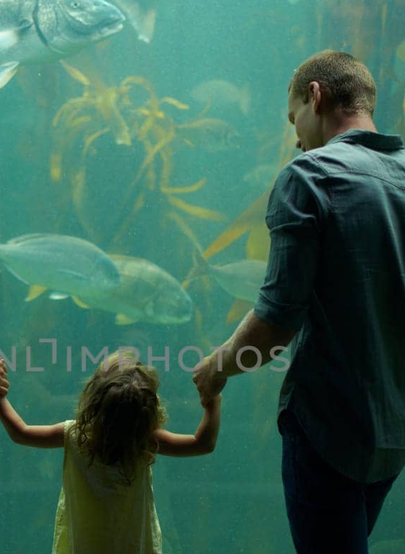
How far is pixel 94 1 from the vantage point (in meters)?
3.57

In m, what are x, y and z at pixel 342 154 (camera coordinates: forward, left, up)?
(1.81, -0.31, 0.27)

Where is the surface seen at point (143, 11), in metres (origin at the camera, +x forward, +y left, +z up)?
(4.65, 0.34, 1.51)

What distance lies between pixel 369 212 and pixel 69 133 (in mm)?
4009

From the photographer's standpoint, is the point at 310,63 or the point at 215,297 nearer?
the point at 310,63

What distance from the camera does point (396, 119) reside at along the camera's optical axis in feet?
16.4

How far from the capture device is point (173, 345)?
6.43 metres

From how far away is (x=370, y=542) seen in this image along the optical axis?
5406 mm

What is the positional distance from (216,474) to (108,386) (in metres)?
5.02

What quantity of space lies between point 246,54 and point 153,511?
5150 mm

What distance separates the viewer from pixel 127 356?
203 cm

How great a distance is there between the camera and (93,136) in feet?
17.4

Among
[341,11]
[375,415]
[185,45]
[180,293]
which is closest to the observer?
[375,415]

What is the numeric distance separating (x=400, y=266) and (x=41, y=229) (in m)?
4.16

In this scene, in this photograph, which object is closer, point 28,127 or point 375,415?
point 375,415

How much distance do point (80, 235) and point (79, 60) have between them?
1200mm

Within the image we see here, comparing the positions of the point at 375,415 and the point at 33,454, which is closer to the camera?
the point at 375,415

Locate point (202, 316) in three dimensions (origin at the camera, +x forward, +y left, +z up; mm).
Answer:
(5582, 6, -283)

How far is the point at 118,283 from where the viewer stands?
157 inches

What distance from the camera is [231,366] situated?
1.78 metres

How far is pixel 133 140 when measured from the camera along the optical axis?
568 centimetres

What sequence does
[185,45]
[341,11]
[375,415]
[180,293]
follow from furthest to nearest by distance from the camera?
1. [185,45]
2. [341,11]
3. [180,293]
4. [375,415]

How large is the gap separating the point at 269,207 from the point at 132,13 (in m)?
3.16
